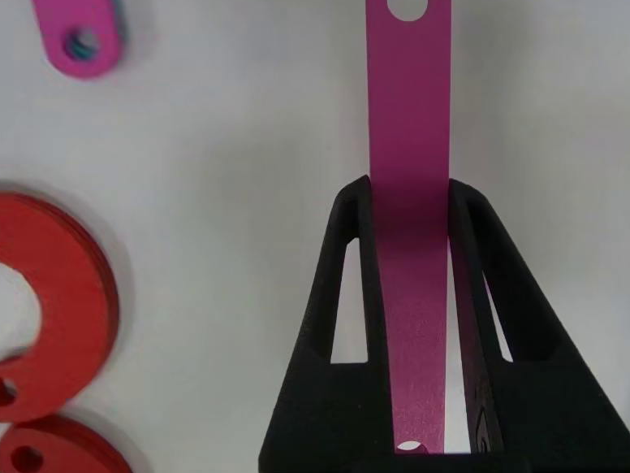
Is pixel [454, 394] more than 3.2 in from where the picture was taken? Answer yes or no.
Yes
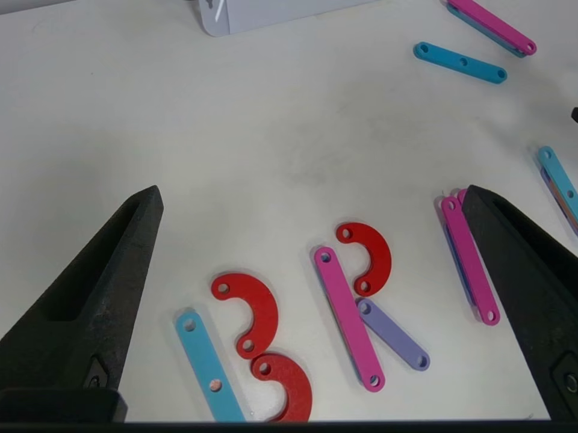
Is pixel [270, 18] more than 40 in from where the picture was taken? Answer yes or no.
No
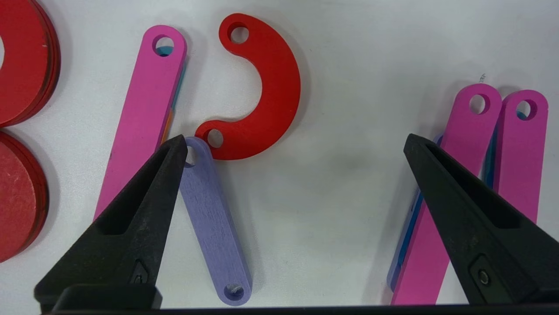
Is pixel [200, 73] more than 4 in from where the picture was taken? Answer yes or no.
Yes
